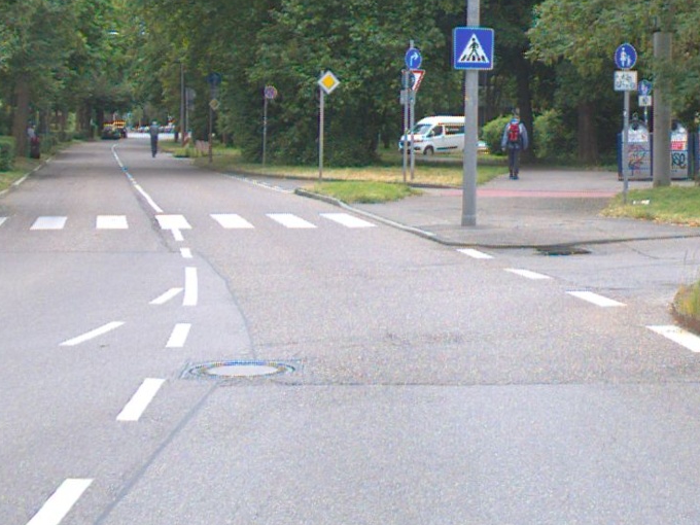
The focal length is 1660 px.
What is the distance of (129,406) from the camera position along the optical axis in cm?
966

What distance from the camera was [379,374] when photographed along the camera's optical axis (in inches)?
422

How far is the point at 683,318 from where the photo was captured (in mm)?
13473

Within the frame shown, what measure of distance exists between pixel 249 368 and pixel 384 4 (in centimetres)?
5740

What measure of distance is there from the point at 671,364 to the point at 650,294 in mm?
4769

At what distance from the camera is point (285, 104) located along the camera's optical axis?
61315 millimetres

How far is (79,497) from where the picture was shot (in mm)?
7329

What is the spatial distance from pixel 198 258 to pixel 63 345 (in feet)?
28.2

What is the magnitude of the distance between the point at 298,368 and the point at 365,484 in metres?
3.80

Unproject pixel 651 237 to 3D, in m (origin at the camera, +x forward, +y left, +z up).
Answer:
(23.76, -4.34, 0.34)

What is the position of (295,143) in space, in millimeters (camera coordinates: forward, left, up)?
(62655, 2018, 4259)

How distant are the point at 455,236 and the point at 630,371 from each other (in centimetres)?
1296

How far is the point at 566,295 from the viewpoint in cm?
1562

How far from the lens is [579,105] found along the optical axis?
205 ft

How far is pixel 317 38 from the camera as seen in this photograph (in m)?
60.3

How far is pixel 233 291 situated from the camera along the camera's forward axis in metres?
16.6

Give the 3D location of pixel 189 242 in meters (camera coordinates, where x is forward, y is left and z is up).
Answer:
(23.92, 2.25, 0.28)
